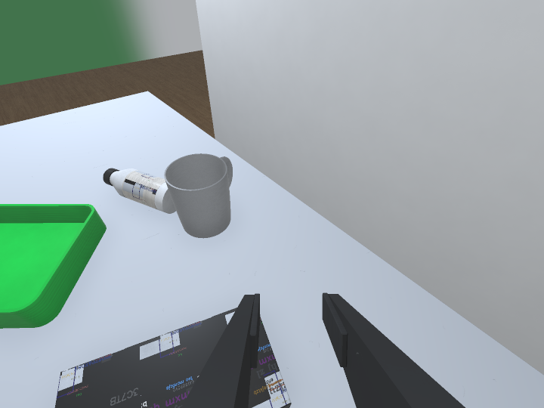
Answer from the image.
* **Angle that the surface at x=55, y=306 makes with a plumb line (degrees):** 0°
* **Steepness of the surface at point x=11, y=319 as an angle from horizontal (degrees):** 90°
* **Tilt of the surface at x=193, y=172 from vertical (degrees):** 1°
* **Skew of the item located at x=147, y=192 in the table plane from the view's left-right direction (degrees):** 24°
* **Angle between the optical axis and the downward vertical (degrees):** 46°
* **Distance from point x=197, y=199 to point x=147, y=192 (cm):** 12 cm
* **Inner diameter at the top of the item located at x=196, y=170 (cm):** 8 cm
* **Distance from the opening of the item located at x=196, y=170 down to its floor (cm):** 9 cm
